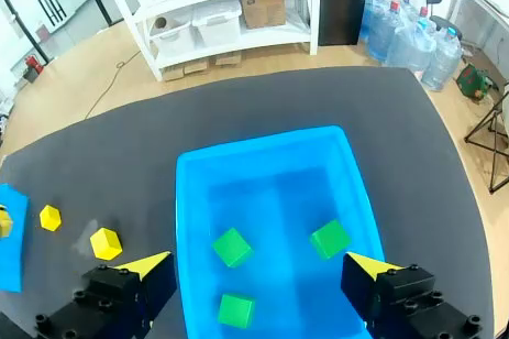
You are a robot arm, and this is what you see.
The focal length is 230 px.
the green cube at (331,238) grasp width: 3.4 cm
